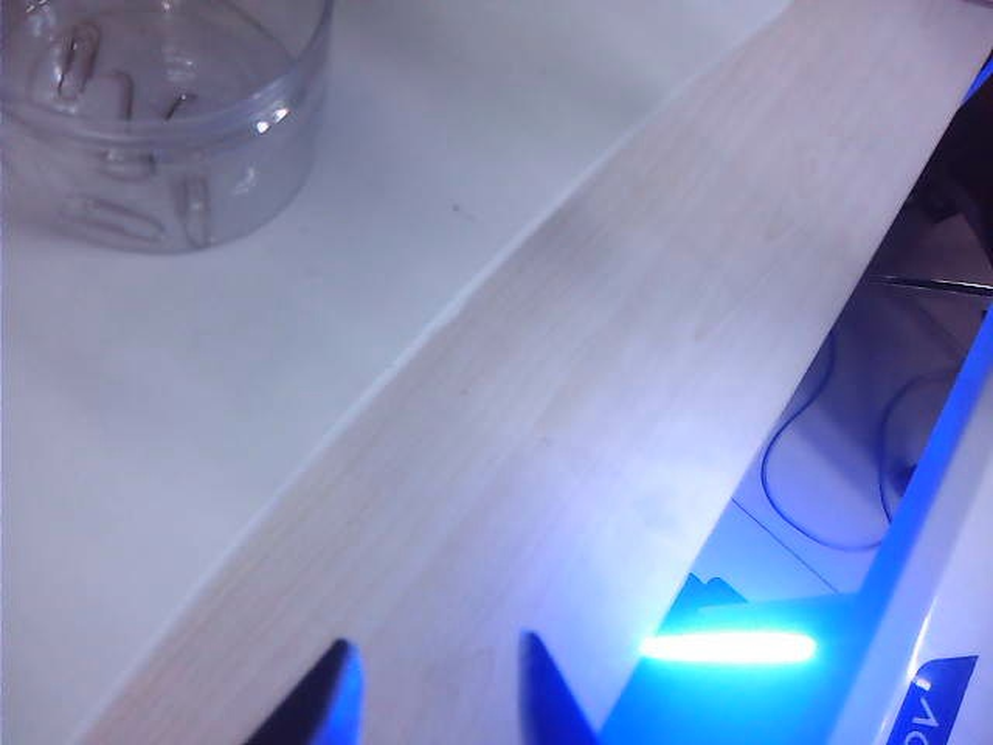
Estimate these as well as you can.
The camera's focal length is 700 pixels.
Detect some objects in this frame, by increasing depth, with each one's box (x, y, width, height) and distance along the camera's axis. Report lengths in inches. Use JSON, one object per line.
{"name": "metal paper clip", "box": [62, 196, 102, 52], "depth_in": 8.5}
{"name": "metal paper clip", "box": [99, 71, 55, 111], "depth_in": 8.7}
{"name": "metal paper clip", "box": [57, 22, 44, 77], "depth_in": 8.8}
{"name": "metal paper clip", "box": [180, 175, 33, 73], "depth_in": 8.9}
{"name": "clear plastic container", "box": [0, 0, 332, 253], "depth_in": 8.9}

